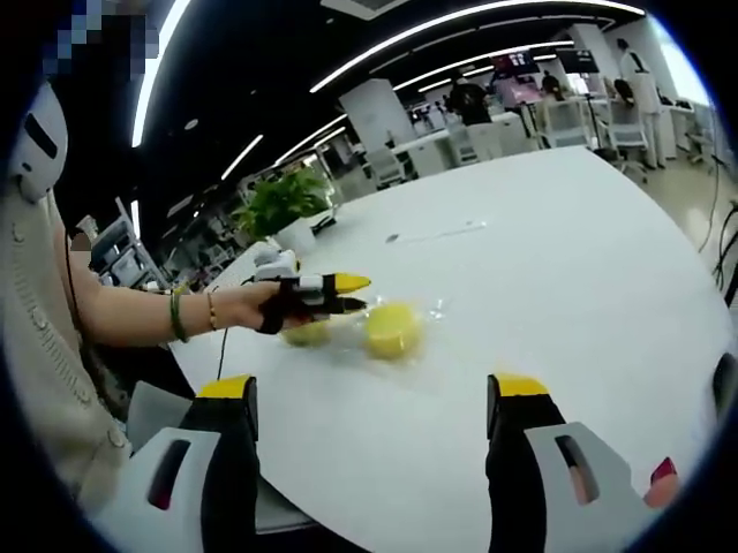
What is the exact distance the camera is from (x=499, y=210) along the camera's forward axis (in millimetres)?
503

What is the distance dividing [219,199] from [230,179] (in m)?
0.55

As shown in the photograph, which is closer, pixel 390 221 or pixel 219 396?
pixel 219 396

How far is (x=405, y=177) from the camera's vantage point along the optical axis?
3240mm

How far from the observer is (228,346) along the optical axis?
583mm

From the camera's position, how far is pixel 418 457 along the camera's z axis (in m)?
0.19

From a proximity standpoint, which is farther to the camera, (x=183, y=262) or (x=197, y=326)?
(x=183, y=262)

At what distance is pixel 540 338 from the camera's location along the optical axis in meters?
0.23

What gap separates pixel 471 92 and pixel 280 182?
7.897 ft

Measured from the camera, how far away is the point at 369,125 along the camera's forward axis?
499.5cm

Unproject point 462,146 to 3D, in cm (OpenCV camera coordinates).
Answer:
(115.5, -157.5, 262.1)

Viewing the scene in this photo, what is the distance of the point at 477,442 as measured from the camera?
0.17 m

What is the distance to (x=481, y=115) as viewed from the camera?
2070 millimetres

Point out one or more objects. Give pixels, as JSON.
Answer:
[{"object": "white table", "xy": [600, 265]}]

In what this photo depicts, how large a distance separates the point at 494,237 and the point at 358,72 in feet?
18.68

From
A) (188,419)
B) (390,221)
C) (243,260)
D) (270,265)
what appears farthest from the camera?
(243,260)

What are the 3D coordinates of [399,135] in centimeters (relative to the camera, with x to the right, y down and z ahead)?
(66.8, -320.1, 504.2)

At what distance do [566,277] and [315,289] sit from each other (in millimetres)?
365
